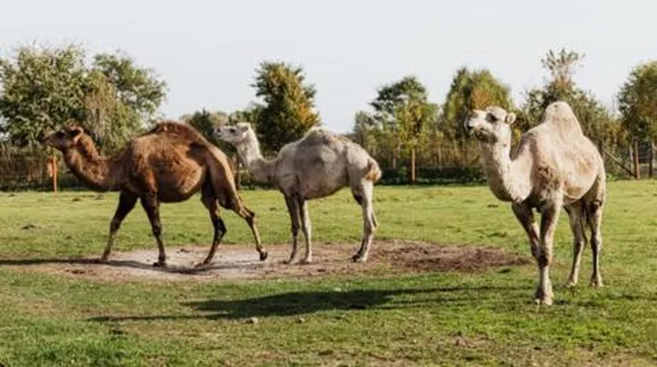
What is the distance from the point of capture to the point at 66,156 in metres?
16.0

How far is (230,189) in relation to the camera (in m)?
16.8

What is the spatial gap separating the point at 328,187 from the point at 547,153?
5.89 metres

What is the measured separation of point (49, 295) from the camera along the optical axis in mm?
12422

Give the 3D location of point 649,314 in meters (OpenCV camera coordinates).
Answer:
(3.69, 1.50, 10.48)

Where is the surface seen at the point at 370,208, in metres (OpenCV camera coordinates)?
(0.76, 0.45, 16.61)

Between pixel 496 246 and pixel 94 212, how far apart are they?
48.2 ft

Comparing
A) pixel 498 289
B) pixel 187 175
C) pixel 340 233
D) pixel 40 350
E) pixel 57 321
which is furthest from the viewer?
pixel 340 233

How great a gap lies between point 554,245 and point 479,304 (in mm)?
6869

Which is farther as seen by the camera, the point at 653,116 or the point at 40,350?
the point at 653,116

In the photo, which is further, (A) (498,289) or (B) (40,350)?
(A) (498,289)

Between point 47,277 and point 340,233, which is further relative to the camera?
point 340,233

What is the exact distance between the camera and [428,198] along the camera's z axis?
3488 cm

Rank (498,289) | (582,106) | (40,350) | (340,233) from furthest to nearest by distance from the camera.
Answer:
(582,106), (340,233), (498,289), (40,350)

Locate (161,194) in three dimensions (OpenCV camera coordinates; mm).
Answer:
(-2991, 199, 16375)

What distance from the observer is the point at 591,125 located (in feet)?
171

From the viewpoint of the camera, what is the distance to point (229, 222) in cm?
2395

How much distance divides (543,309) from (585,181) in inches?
85.2

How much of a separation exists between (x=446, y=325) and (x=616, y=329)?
1.78 metres

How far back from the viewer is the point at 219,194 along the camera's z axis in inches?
664

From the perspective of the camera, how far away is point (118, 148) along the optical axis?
56406mm

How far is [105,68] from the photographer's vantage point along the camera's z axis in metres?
78.7

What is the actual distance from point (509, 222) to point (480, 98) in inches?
1496
